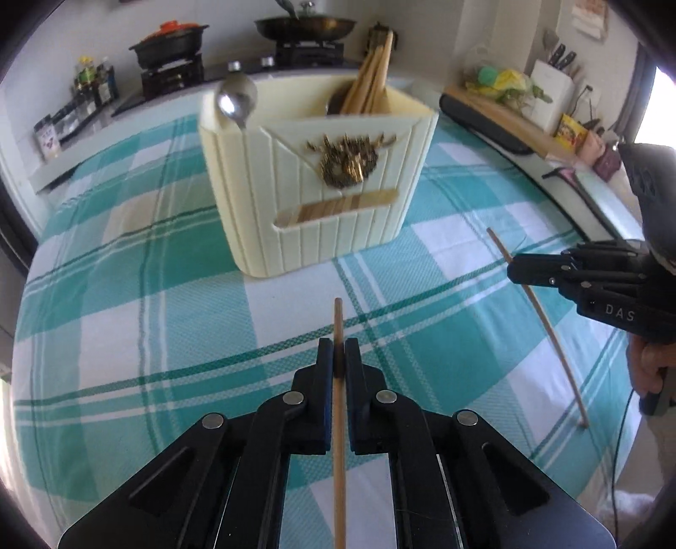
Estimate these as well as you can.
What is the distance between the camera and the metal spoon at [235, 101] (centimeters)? 17.1 cm.
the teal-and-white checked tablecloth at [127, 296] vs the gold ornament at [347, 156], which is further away The teal-and-white checked tablecloth.
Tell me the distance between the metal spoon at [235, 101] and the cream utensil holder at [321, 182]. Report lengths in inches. 4.7 in.
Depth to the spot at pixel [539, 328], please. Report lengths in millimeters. 200 mm.
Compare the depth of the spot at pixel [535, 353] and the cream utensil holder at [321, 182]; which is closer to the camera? The cream utensil holder at [321, 182].
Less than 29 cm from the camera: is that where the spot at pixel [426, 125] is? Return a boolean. True
